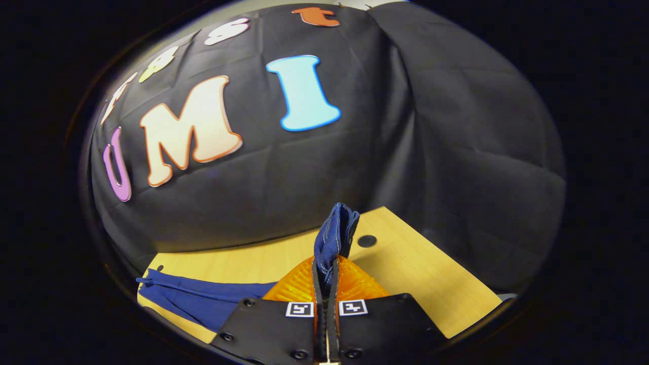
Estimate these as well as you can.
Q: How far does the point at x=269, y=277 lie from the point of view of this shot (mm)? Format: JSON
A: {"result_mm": 326}
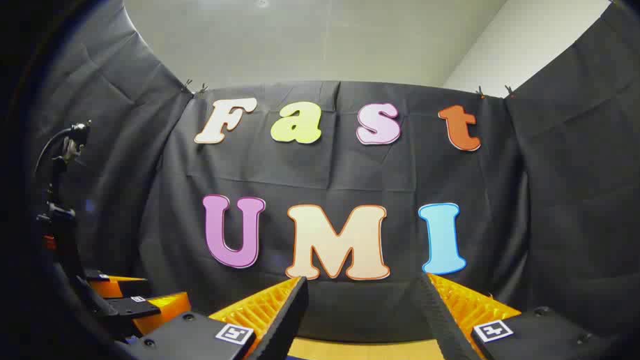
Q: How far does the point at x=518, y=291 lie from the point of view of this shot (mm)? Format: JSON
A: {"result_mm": 575}
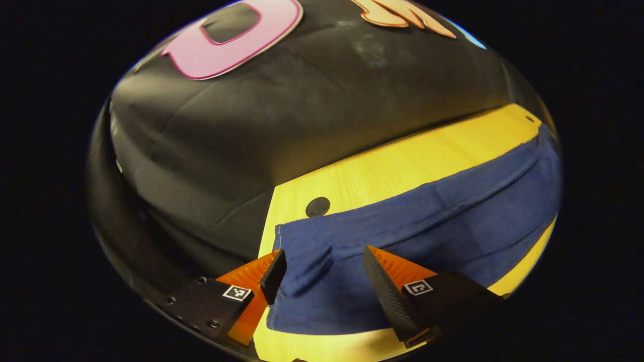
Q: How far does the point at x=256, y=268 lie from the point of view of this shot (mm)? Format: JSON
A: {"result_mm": 102}
